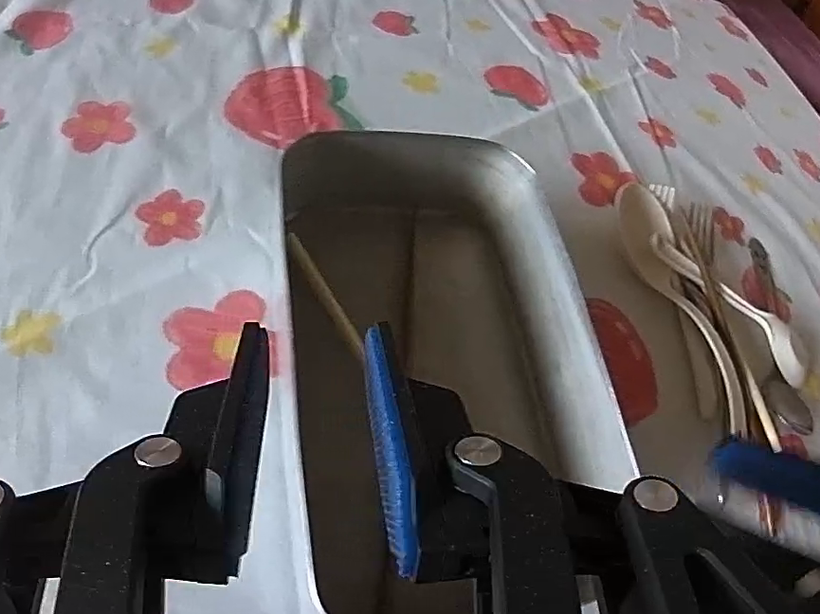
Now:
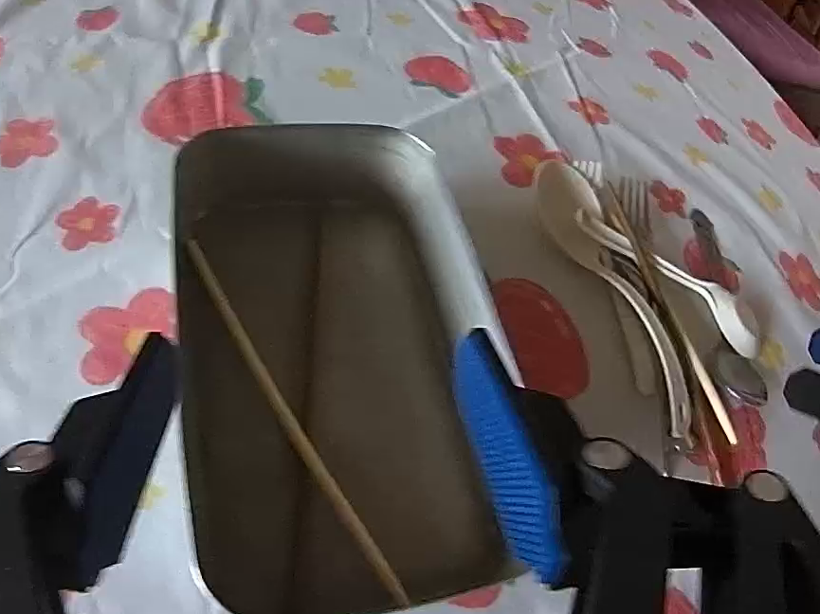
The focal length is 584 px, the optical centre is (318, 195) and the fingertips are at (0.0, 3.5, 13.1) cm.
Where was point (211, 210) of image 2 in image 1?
[301, 211]
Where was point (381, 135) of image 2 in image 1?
[482, 149]
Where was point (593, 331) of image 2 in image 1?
[661, 355]
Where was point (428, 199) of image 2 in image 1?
[524, 216]
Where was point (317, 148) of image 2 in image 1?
[417, 157]
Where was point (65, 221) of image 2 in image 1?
[146, 214]
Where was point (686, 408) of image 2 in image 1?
[744, 435]
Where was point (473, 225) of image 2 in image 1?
[570, 246]
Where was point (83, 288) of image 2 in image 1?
[168, 287]
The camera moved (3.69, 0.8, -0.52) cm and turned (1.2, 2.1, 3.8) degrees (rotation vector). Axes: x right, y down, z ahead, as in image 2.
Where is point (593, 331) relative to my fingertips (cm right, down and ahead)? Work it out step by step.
In image 1: (661, 355)
Lens distortion: too large to triangulate
Depth ≈ 27.9 cm
Right of the camera ≈ 14.6 cm
Down from the camera ≈ 7.2 cm
Offset = (right, down, depth) - fingertips = (14.6, 7.2, 27.9) - (0.0, 3.5, 13.1) = (14.6, 3.7, 14.8) cm
Between the fingers? no
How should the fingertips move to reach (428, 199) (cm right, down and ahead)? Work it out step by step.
In image 1: (524, 216)
Lens distortion: too large to triangulate
Depth ≈ 27.6 cm
Right of the camera = (x - centre x) · depth / focal length = (428 - 318) · 27.6 / 584 = 5.2 cm
Down from the camera = (y - centre y) · depth / focal length = (199 - 195) · 27.6 / 584 = 0.2 cm
Offset = (right, down, depth) - fingertips = (5.2, 0.2, 27.6) - (0.0, 3.5, 13.1) = (5.2, -3.3, 14.5) cm
Between the fingers? no
